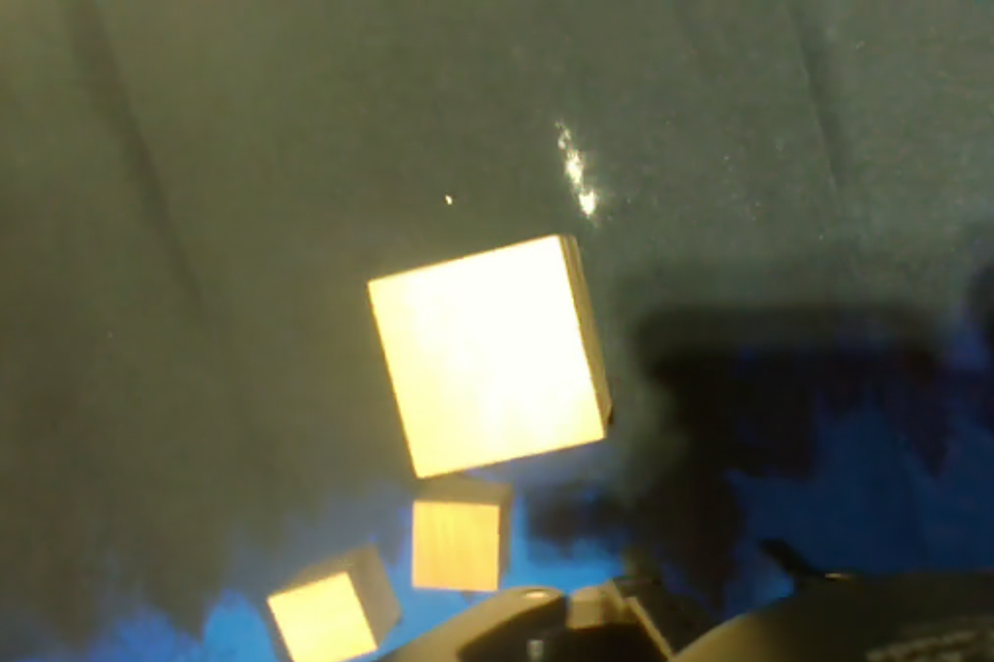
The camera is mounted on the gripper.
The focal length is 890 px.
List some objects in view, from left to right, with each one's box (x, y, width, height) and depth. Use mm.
wooden block: [367, 236, 244, 241]; 254 mm
wooden block: [413, 475, 100, 116]; 293 mm

